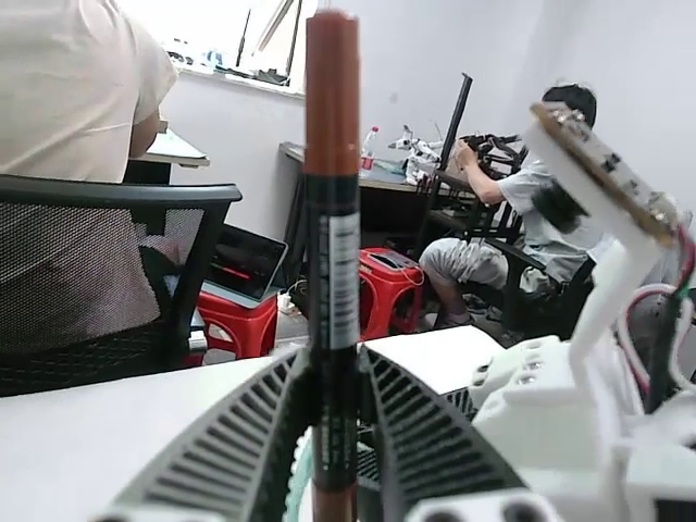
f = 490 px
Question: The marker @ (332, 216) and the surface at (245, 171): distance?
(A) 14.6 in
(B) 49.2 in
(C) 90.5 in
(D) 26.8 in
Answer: C

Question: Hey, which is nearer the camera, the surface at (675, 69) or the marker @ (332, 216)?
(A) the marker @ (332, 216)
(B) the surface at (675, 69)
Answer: A

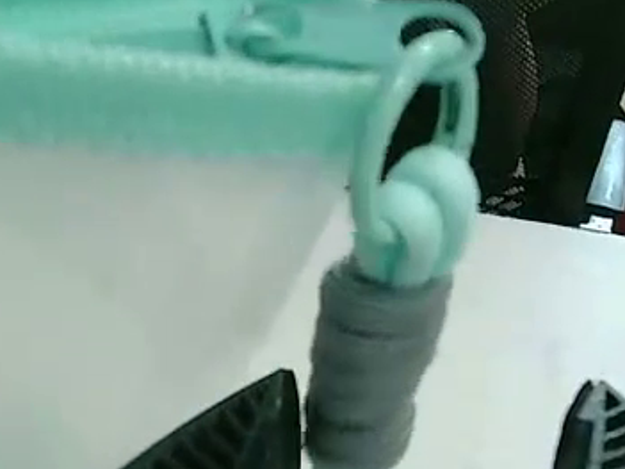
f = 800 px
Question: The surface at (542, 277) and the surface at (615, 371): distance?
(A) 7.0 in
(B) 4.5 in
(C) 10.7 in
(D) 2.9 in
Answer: D

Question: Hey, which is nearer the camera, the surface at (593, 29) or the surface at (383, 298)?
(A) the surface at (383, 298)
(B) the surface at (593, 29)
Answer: A

